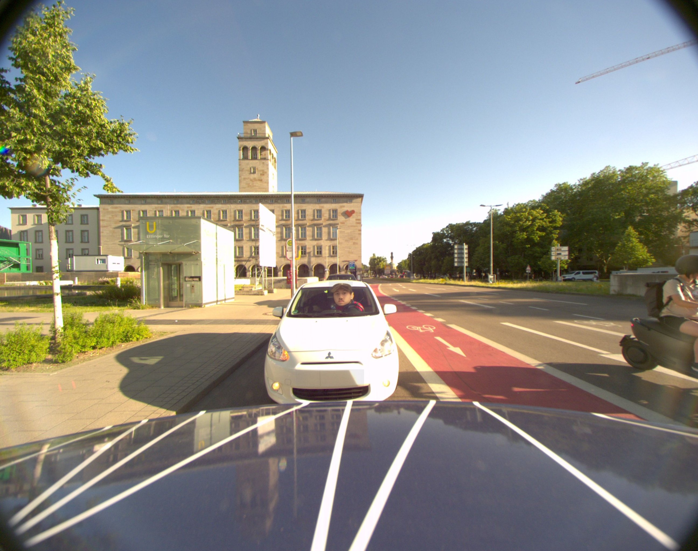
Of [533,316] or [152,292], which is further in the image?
[152,292]

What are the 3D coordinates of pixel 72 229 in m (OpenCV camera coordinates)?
(-66.16, -11.62, 58.26)

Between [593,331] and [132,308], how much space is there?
17412mm

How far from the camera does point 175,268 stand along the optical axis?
38.1 ft

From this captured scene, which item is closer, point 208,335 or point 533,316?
point 208,335

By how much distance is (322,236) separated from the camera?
5591 centimetres

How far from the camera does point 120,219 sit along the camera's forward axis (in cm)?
5498

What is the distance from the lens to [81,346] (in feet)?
15.6

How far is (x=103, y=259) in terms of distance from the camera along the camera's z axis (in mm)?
47075

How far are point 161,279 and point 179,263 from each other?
3.87ft

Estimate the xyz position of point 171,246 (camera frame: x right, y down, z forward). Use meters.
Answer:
(-8.16, -1.44, 11.20)

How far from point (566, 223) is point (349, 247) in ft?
175

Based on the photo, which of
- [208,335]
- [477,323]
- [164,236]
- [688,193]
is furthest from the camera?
[688,193]

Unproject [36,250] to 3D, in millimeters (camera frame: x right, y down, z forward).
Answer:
(-74472, -6534, 58106)

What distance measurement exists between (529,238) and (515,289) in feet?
147

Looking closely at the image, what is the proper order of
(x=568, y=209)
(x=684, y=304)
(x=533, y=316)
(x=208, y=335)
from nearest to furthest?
1. (x=684, y=304)
2. (x=208, y=335)
3. (x=533, y=316)
4. (x=568, y=209)

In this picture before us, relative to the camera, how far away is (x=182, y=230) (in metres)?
11.2

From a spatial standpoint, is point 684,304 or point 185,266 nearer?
point 684,304

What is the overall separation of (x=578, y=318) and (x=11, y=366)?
546 inches

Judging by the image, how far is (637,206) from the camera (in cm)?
5185

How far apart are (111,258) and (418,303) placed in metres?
56.8

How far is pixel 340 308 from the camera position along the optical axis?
447 centimetres

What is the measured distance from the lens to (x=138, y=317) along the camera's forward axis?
9.44m
